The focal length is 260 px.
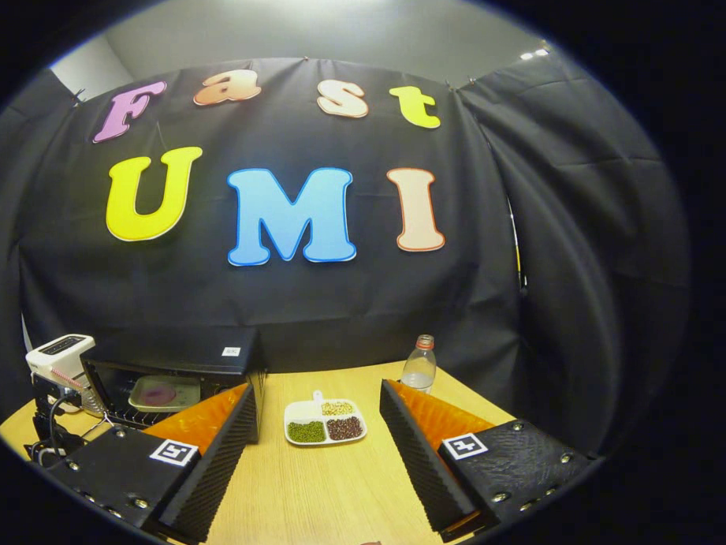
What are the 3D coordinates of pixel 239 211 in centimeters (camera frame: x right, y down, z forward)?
(-29.3, -17.3, 54.0)

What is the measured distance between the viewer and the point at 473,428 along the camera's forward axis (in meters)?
0.082

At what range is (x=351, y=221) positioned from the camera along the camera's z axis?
639 millimetres

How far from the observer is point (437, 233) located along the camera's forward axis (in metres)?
0.728

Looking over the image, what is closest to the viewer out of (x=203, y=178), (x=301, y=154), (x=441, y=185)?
(x=203, y=178)

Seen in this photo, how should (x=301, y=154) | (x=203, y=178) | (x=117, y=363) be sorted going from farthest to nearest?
(x=301, y=154) > (x=203, y=178) > (x=117, y=363)

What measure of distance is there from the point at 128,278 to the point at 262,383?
479 mm

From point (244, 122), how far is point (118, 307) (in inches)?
27.58

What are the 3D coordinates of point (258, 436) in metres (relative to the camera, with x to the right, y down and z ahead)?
(-0.171, 0.339, 0.334)

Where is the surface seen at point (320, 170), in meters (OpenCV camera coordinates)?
(-0.101, -0.306, 0.609)

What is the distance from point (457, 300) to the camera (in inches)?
29.98

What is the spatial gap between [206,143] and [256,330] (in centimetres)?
58.6

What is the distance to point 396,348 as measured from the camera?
696 millimetres

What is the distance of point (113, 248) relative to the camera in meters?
0.420

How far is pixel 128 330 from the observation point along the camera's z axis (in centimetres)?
44.5

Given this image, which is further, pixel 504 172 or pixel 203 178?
pixel 504 172

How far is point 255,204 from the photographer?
55.3 cm

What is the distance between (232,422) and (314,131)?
2.486 ft

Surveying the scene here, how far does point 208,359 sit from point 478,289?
2.573ft

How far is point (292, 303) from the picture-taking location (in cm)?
59.5

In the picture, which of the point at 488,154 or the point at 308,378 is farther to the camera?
the point at 488,154

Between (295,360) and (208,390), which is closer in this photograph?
(208,390)

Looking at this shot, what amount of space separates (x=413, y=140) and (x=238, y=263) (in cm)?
69.5
